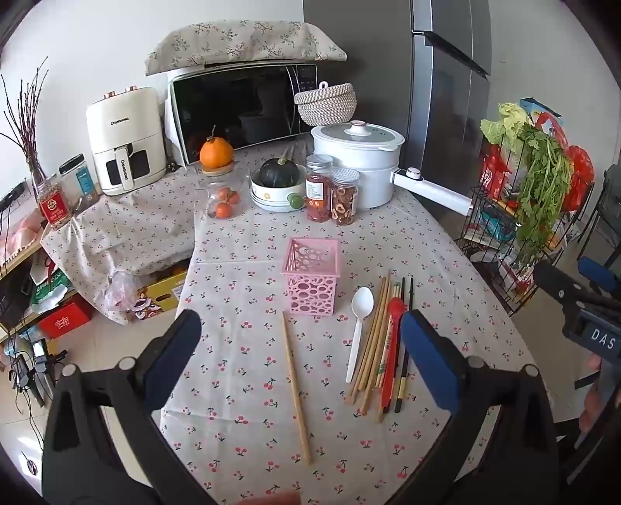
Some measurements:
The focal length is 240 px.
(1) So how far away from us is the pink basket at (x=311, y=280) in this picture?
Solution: Approximately 31.2cm.
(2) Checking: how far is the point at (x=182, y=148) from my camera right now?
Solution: Approximately 55.3cm.
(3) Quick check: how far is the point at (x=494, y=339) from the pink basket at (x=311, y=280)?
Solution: Approximately 33.2cm.
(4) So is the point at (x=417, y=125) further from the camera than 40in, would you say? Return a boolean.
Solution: False
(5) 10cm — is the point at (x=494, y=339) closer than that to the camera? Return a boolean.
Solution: False
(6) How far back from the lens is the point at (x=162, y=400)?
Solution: Approximately 6.4cm.
